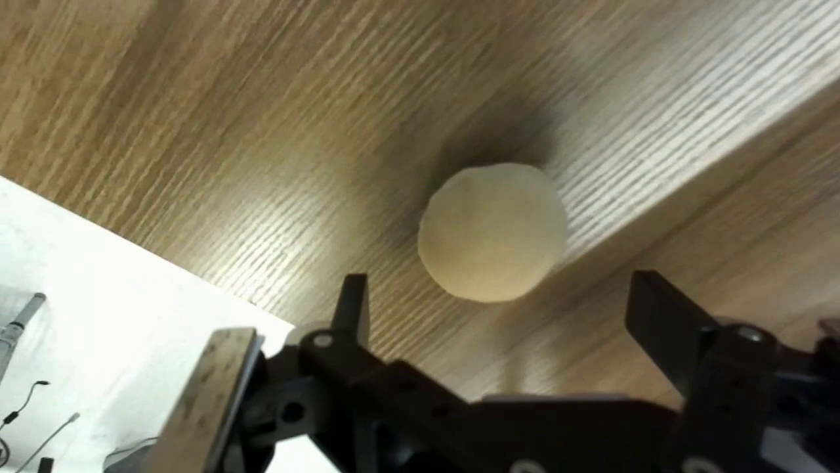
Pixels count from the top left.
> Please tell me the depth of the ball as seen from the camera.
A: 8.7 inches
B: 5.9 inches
B
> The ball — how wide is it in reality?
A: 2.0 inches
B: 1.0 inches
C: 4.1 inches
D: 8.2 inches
A
